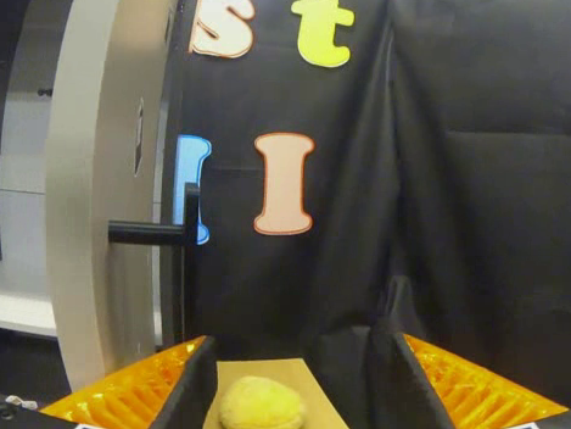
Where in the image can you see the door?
(105,157)

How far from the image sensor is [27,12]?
19.05 inches

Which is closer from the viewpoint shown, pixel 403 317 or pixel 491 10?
pixel 491 10

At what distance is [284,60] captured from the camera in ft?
3.36

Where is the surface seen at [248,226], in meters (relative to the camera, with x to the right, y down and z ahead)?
(-0.099, 0.037, 1.055)

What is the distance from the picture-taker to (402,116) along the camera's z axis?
3.410ft

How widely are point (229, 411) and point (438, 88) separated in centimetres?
96.2

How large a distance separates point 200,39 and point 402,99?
60.8cm

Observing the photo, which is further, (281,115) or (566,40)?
(281,115)

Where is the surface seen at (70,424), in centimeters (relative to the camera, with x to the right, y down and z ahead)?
(-5.3, 6.0, 7.1)

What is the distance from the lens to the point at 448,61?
869 mm

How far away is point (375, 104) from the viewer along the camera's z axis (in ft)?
3.57

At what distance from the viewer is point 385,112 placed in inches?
42.62

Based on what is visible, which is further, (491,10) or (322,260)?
(322,260)

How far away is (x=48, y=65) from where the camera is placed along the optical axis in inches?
20.55

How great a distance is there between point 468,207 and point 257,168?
1.816 ft

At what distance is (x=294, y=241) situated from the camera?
1091 mm

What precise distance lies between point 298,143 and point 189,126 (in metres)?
0.31
